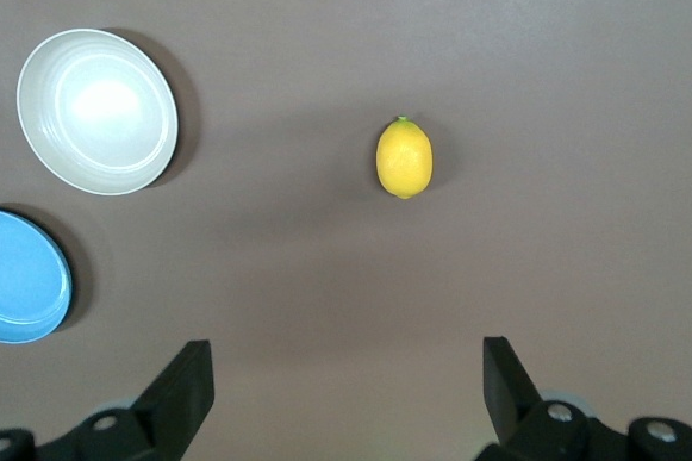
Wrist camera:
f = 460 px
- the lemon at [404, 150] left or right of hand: right
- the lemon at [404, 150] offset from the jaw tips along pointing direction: 13.1 in
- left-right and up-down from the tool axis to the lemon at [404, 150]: right by 1.6 in and up by 1.9 in
